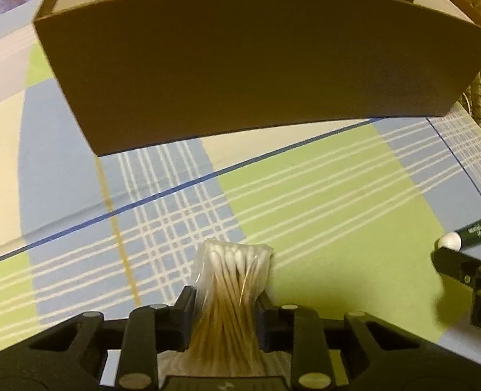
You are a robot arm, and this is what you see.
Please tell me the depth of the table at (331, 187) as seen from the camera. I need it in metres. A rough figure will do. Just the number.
0.21
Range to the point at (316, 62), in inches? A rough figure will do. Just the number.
7
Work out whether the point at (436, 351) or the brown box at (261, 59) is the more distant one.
brown box at (261, 59)
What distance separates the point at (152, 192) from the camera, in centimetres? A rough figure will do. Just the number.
20
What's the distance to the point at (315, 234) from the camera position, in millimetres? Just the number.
193
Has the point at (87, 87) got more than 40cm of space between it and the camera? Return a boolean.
false
